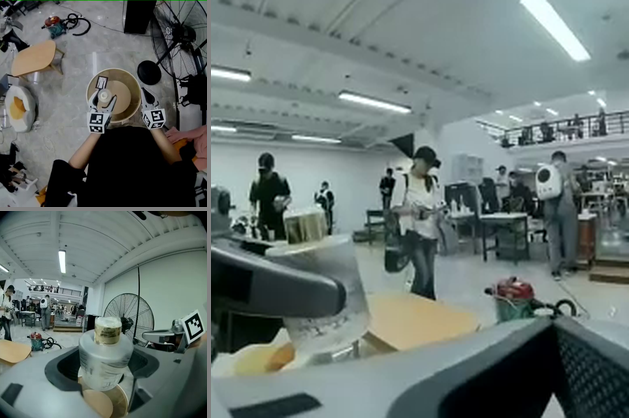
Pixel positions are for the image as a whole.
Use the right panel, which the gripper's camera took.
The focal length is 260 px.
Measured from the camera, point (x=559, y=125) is 476.6 centimeters away.
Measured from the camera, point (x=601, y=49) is 233.2 centimeters away.
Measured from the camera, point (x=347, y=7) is 238.4 centimeters away.
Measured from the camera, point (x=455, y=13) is 229.2 centimeters away.
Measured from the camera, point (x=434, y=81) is 387.5 centimeters away.
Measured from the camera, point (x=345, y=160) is 647.5 centimeters away.
